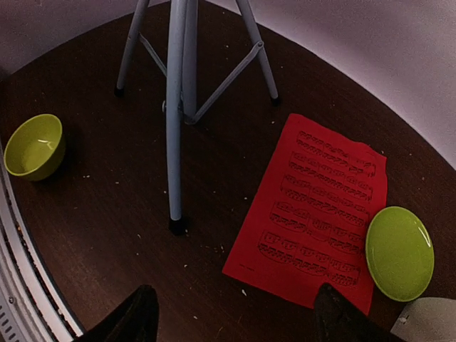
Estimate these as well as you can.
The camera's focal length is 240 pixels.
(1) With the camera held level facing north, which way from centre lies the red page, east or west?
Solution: east
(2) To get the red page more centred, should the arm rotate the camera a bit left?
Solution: no
